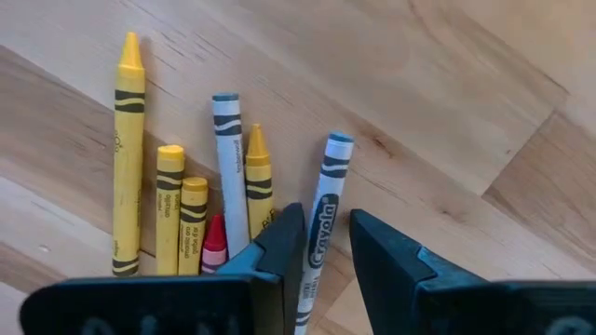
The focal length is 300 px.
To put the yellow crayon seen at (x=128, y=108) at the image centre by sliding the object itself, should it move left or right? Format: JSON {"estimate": "right"}
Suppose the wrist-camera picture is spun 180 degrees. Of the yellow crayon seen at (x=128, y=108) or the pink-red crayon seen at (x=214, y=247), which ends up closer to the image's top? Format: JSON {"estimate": "the pink-red crayon"}
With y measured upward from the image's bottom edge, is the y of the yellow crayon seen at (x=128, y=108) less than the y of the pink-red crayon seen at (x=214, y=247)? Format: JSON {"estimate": "no"}
